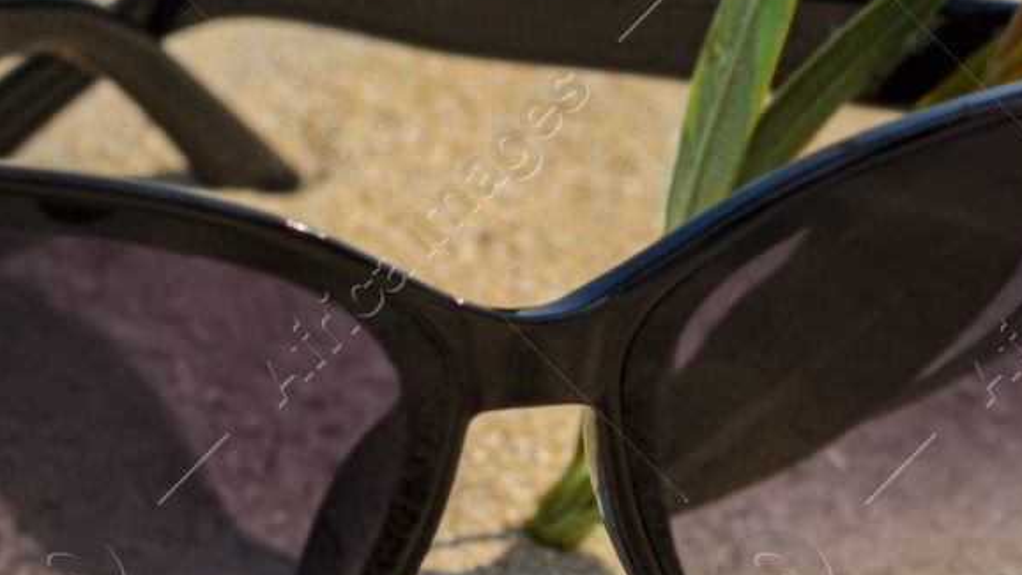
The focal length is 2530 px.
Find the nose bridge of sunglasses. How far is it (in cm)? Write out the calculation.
Pixel: (541, 354)
Opposite edges: (471, 358), (623, 344)
Size in pixels = √((623 - 471)² + (358 - 344)²) = 153 px
Real size ≈ 1.2 cm
Depth = focal length × real size / size in pixels = 2530 × 1.2 / 153 = 19.8 cm
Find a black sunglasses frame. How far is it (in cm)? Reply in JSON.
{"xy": [435, 344], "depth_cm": 19.5}
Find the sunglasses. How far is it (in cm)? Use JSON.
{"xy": [297, 400], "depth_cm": 20.0}
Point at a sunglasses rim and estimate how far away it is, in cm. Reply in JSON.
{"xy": [283, 246], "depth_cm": 19.1}
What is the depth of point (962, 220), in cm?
20.4
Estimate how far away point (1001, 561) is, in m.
0.211
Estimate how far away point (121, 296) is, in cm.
19.8
